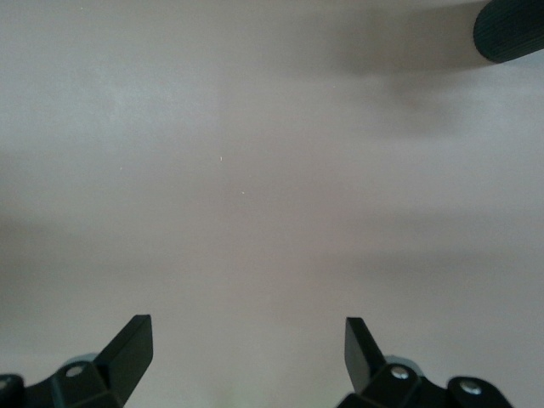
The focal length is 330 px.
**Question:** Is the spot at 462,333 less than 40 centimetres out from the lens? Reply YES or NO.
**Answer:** NO.

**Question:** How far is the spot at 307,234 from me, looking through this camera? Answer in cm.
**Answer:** 57.6 centimetres.

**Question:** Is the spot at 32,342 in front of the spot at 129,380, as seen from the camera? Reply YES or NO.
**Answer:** NO.

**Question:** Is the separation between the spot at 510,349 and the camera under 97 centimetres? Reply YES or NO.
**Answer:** YES.

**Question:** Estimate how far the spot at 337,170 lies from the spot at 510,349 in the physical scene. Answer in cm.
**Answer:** 47.1 centimetres.

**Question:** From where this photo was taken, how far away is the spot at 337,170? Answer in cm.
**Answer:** 55.5 centimetres.

